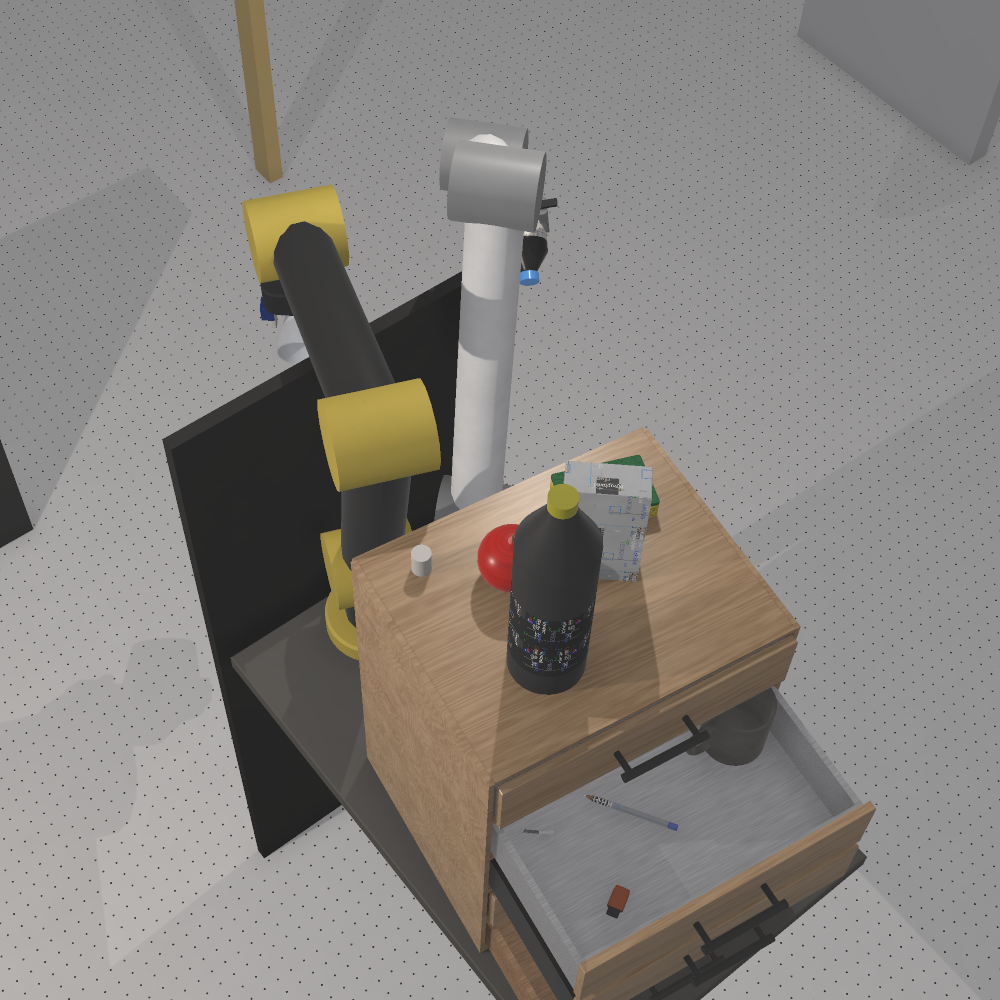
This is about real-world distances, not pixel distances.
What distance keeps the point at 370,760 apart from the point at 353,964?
2.540 feet

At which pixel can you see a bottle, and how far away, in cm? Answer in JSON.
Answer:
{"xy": [553, 594], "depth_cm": 159.9}

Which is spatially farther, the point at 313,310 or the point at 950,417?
the point at 950,417

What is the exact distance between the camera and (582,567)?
157.8 centimetres

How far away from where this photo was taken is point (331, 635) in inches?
92.71

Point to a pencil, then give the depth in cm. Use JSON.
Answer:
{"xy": [633, 812], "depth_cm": 189.4}

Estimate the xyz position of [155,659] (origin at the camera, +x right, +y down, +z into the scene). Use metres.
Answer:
(-0.679, 0.314, 3.214)

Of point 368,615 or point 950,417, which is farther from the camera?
point 950,417

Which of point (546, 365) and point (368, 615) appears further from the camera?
point (546, 365)

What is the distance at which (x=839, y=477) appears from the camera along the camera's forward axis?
3517 millimetres

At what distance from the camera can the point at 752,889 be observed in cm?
180.1

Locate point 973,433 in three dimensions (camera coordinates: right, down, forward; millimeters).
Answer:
(1044, -147, 3597)

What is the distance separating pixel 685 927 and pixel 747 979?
1194 millimetres

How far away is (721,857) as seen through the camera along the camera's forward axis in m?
1.873

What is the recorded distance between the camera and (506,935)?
2119mm

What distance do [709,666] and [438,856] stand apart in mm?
515

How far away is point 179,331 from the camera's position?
12.139ft

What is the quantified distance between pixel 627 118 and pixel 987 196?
3.000 feet

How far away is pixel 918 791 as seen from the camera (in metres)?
3.098
